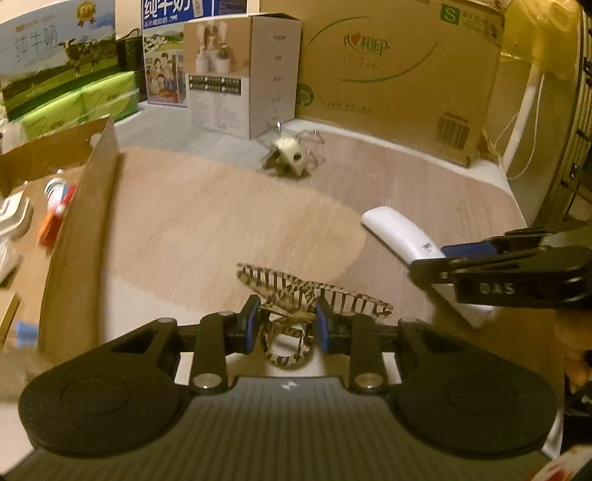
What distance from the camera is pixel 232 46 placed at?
0.295 m

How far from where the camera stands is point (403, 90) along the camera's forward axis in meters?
0.354

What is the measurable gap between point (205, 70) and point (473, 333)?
44.2cm

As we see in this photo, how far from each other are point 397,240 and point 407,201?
0.314 ft

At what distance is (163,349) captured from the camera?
0.074 m

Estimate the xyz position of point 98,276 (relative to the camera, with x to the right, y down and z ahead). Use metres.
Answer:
(-0.152, 0.034, 0.181)

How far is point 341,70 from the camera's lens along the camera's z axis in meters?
0.379

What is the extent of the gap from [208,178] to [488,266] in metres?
0.277

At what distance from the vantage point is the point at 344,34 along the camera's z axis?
13.27 inches

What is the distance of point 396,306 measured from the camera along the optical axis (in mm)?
186

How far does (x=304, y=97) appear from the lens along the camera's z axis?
17.19 inches

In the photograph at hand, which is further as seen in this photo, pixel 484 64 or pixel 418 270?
pixel 484 64

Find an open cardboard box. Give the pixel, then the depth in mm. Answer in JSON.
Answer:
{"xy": [80, 207], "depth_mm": 166}

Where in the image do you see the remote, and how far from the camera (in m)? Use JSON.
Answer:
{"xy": [400, 229], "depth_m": 0.219}

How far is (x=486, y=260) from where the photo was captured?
0.139m

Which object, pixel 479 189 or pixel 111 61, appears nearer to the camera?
pixel 479 189

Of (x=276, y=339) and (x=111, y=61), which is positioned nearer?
(x=276, y=339)

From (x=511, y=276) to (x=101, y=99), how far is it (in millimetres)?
621

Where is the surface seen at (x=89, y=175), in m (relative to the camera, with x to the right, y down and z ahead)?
(-0.178, -0.053, 0.196)
